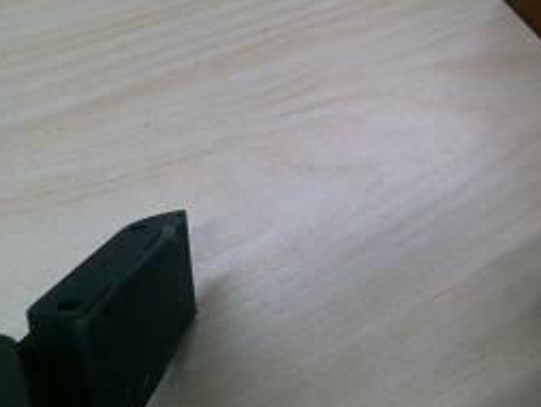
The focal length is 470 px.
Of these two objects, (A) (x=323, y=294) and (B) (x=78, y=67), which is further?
(B) (x=78, y=67)

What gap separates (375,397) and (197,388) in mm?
35

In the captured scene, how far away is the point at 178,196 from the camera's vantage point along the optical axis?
11.9 centimetres

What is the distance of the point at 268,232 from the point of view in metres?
0.110

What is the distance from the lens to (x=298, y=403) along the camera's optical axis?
9.0 cm

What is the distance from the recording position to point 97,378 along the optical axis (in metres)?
0.065

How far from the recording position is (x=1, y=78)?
0.147 metres

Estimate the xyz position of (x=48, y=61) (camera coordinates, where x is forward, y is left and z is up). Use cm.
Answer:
(14.9, 6.5, 4.2)

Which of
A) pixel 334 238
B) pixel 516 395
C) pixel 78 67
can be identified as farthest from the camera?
pixel 78 67

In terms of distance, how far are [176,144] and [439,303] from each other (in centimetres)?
7.7

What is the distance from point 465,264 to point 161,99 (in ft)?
0.303

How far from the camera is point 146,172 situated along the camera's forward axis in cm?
12.4

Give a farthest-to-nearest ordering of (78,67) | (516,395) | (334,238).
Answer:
(78,67) > (334,238) > (516,395)

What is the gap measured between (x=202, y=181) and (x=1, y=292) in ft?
0.165

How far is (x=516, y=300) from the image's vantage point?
0.307 ft

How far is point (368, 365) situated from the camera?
0.092 metres

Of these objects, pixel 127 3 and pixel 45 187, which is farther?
pixel 127 3

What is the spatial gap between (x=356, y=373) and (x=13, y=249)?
0.084 m

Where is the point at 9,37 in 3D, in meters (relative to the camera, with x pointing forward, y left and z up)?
(0.156, 0.078, 0.051)

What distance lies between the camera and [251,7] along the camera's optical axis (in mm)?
150

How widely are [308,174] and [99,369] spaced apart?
67 millimetres

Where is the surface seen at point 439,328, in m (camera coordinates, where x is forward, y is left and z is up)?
(0.093, -0.036, -0.026)

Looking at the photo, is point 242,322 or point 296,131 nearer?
point 242,322
